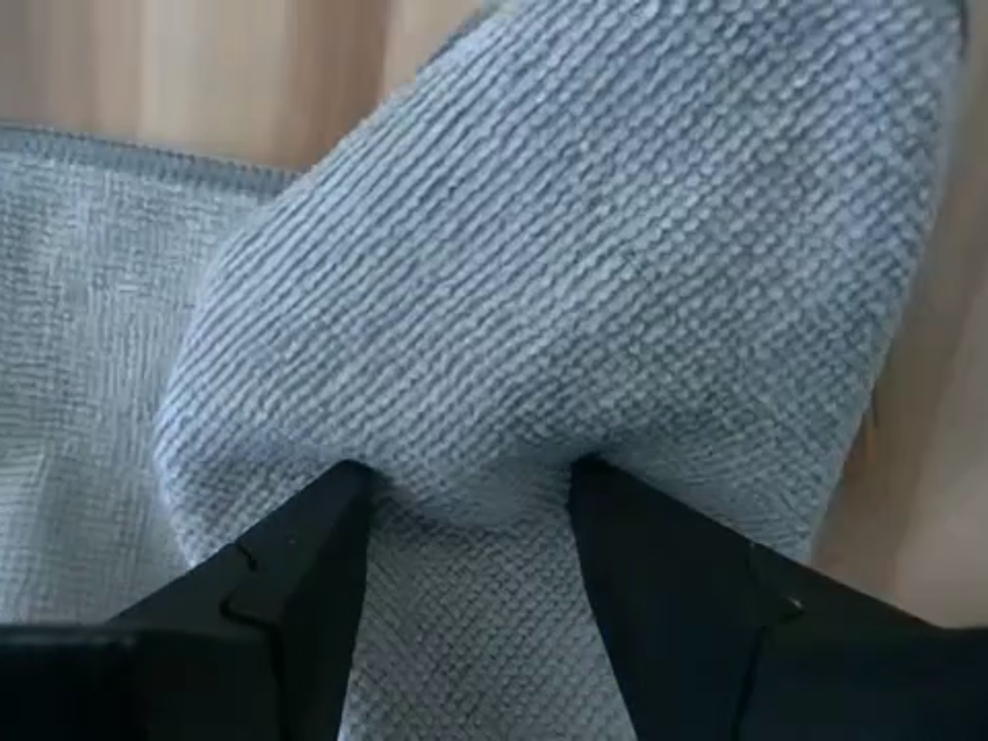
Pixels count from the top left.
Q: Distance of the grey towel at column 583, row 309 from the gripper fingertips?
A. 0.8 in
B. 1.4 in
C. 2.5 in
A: B
